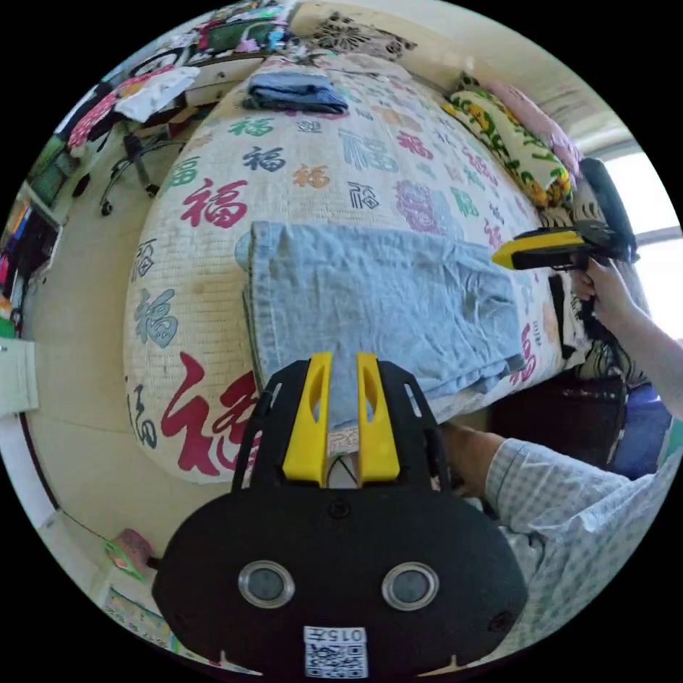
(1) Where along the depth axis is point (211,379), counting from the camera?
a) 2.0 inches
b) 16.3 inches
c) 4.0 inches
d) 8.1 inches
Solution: d)
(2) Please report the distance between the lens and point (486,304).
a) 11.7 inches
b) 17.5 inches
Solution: a)
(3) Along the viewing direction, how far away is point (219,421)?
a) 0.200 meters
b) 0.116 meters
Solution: a)
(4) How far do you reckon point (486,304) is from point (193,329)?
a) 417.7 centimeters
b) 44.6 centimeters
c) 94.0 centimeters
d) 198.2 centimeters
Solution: b)
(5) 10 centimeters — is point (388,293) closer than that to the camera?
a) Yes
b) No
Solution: b)
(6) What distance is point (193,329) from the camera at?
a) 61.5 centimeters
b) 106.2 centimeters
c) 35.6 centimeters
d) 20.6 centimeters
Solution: d)
